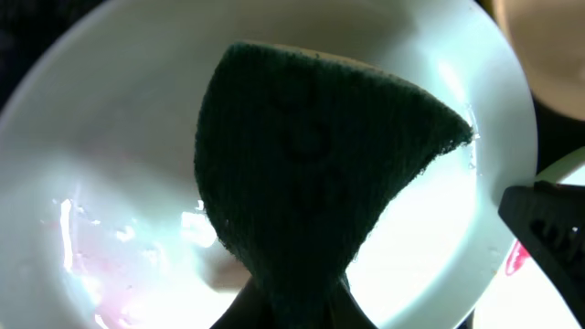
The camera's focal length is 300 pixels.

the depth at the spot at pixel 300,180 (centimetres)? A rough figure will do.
It's roughly 6 cm from the lens.
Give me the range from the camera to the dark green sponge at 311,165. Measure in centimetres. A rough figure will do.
The camera is 6 cm from the dark green sponge at 311,165.
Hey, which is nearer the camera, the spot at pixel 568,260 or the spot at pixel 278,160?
the spot at pixel 278,160
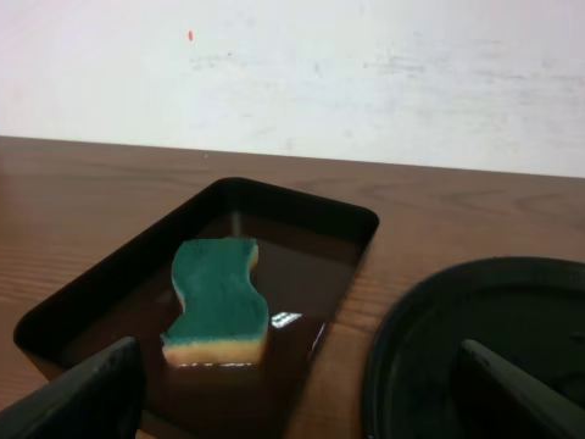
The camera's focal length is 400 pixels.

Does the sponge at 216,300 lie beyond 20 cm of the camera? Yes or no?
yes
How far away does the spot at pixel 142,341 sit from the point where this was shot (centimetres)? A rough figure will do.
The camera is 30 cm from the spot at pixel 142,341.
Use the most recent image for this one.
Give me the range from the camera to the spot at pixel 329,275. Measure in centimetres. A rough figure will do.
It's roughly 37 cm from the lens.
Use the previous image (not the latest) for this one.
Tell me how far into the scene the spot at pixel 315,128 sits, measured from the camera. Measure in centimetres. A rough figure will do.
Close to 6 cm.
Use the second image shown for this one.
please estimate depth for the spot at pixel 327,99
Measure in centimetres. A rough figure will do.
Approximately 56 cm.
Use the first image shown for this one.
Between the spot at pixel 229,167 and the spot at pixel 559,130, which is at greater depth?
The spot at pixel 559,130 is the farther one.
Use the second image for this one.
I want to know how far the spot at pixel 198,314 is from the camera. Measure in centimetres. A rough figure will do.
It's about 28 cm away.
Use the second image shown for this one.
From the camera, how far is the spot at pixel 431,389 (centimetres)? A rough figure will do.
About 27 cm from the camera.
